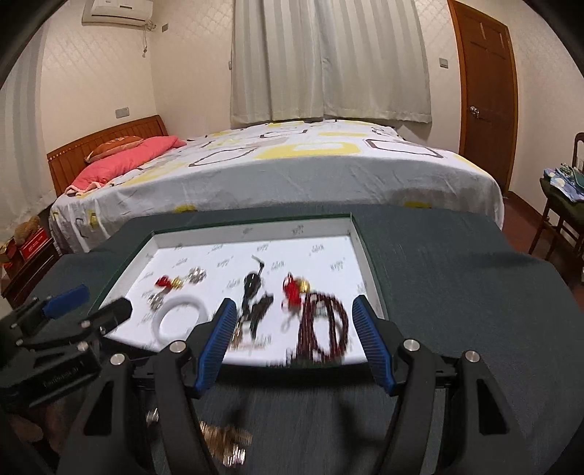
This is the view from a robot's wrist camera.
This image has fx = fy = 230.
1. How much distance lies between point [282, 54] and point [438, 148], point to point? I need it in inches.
60.2 inches
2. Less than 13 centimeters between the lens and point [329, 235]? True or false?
false
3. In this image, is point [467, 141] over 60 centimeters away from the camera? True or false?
true
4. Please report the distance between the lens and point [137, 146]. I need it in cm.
113.6 centimeters
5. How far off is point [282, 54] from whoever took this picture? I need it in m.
1.265 meters
